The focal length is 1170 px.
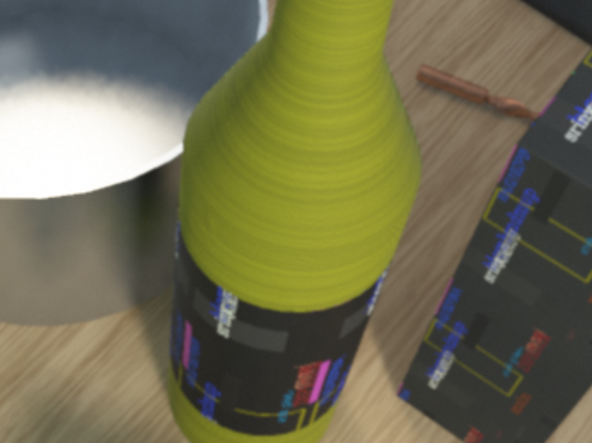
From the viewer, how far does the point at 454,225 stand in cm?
58.9

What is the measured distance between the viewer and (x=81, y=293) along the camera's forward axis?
0.51 m

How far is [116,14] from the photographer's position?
62.5 centimetres

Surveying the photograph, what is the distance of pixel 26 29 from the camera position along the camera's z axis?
619 millimetres

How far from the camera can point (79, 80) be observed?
605mm

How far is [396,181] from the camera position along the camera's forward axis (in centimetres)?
35.4

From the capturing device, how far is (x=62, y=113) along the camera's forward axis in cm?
59.2
